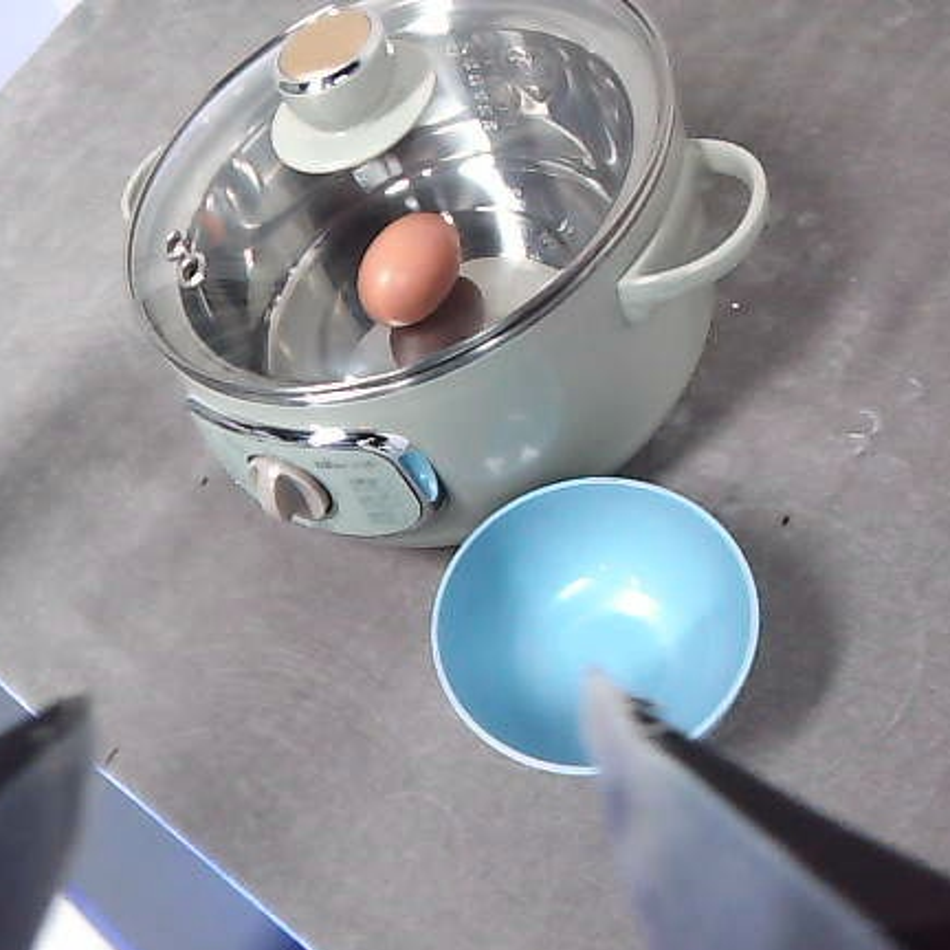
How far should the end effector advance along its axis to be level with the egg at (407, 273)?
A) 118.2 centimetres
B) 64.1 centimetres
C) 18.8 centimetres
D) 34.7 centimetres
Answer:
D)
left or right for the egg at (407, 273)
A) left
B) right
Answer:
B)
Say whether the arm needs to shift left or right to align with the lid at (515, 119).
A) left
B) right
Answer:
B)
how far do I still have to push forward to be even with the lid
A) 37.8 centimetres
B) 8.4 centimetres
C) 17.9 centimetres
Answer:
A)
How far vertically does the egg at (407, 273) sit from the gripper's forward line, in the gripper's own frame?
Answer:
1.6 centimetres up.
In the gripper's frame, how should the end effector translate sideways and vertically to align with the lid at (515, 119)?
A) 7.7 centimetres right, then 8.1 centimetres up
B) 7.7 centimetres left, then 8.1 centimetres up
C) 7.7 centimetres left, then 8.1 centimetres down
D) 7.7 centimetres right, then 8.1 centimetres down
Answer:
A)
